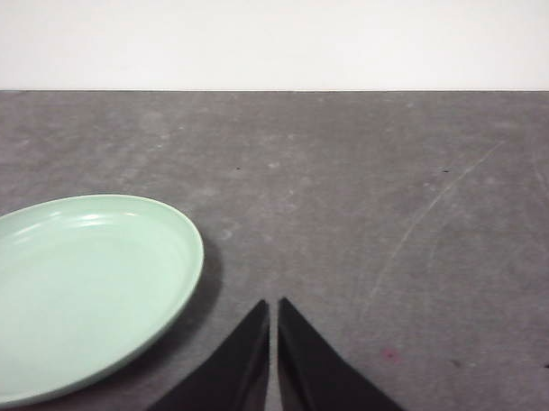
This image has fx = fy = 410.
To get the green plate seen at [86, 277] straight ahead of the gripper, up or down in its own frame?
Down.

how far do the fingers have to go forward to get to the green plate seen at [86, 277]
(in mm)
Approx. 165 millimeters.

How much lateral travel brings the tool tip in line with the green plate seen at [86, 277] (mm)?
Left by 139 millimeters.

